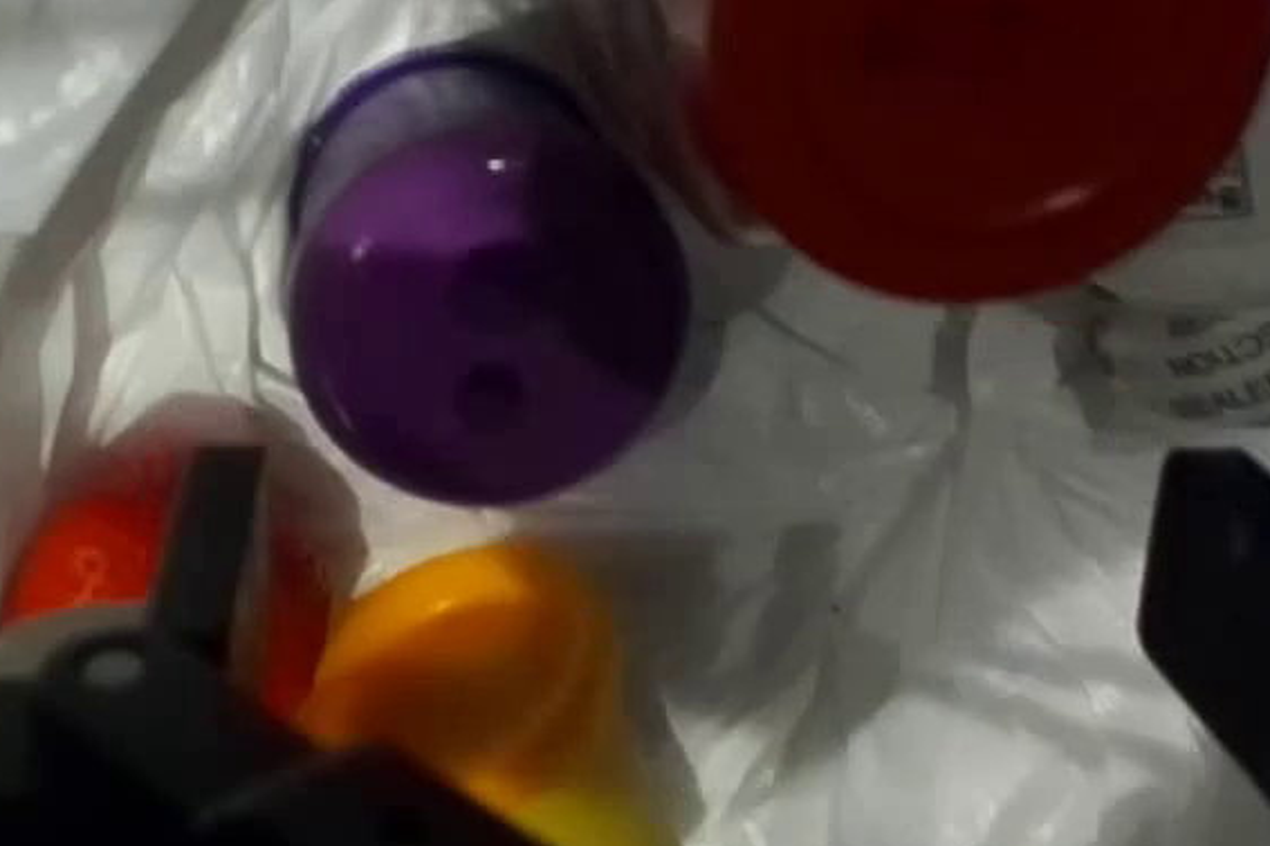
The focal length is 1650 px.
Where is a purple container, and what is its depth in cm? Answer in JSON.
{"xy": [481, 263], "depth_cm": 17.2}
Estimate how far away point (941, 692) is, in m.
0.26
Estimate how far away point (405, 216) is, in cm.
17.2
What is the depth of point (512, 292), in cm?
17.3
